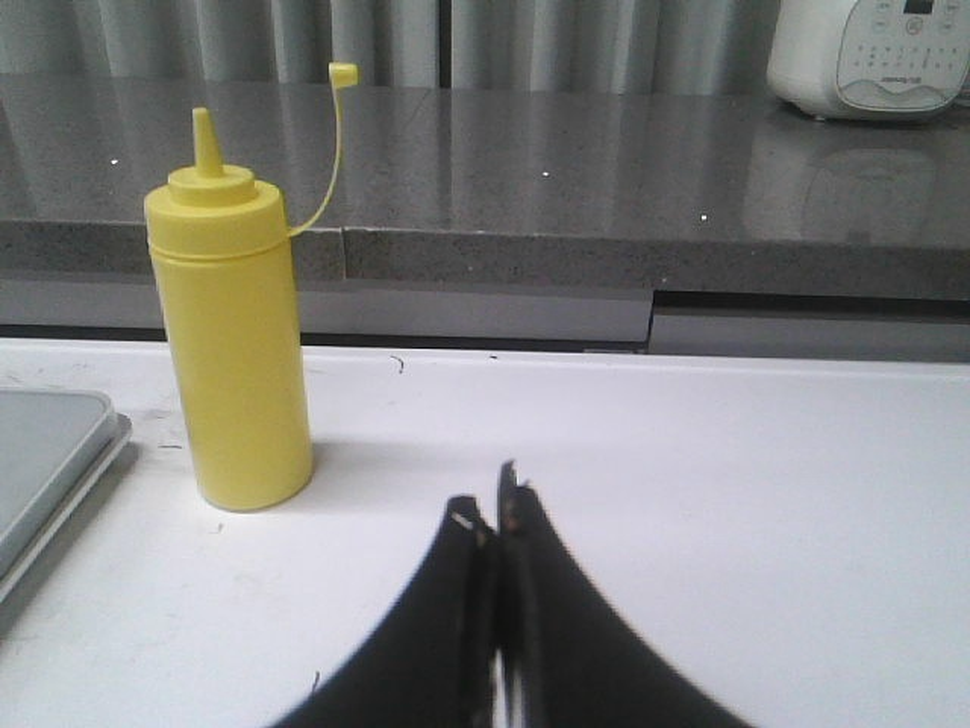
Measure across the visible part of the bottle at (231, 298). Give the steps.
Physical size ≈ 17.5 cm
Endpoints: (214, 504), (243, 167)
Size in the image = sqrt((243 - 214)^2 + (504 - 167)^2) = 338 px
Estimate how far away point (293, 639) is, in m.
0.33
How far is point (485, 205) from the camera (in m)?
0.57
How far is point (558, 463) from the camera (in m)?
0.44
